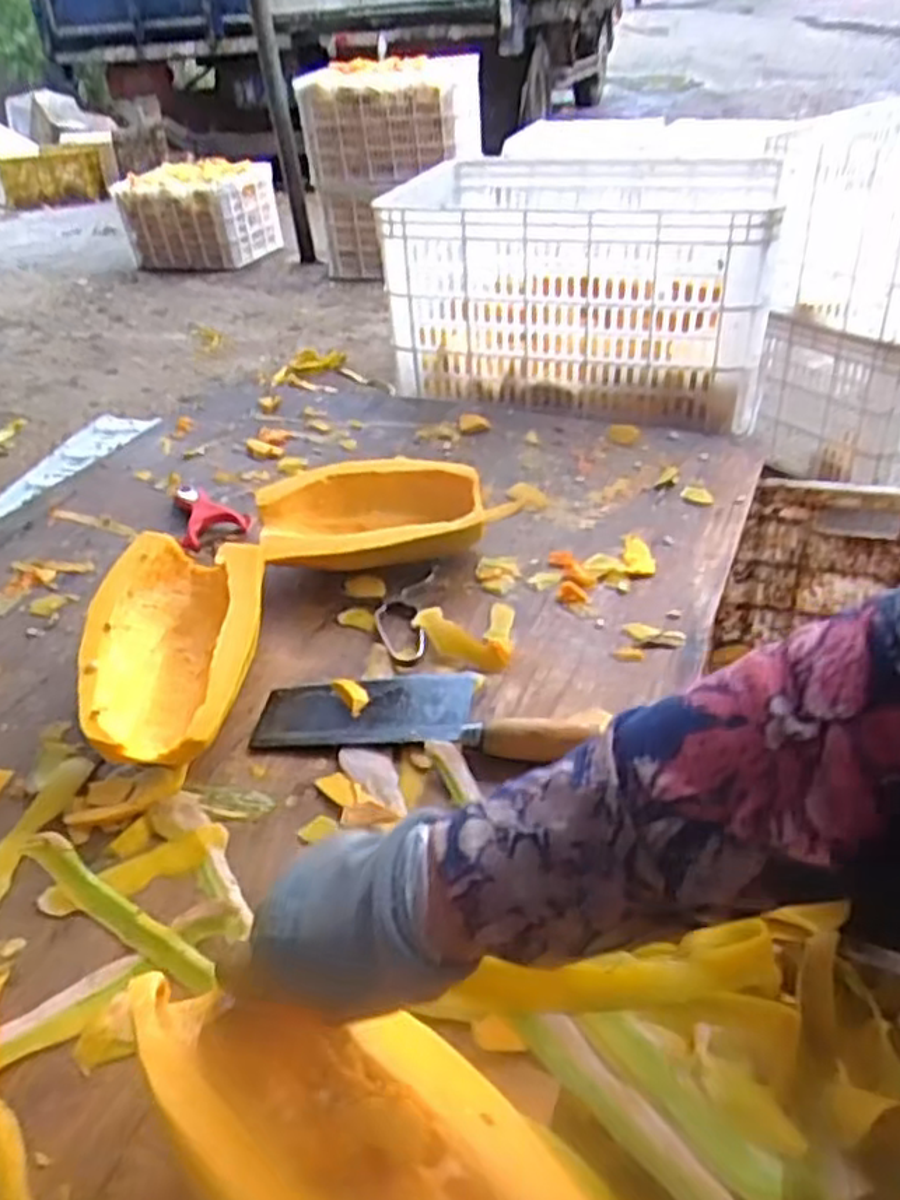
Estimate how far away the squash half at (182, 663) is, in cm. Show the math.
Edges: (166, 534), (166, 766)
True size ~ 18.7 cm
Size in pixels = 766 - 534 = 232 px
Focal length ~ 860 px
Depth = focal length * true size / size in pixels = 860 * 18.7 / 232 = 69.3 cm
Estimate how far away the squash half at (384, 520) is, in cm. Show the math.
Edges: (258, 523), (484, 505)
True size ~ 22.4 cm
Size in pixels = sqrt((484 - 258)**2 + (523 - 505)**2) = 227 px
Depth = focal length * true size / size in pixels = 860 * 22.4 / 227 = 84.9 cm
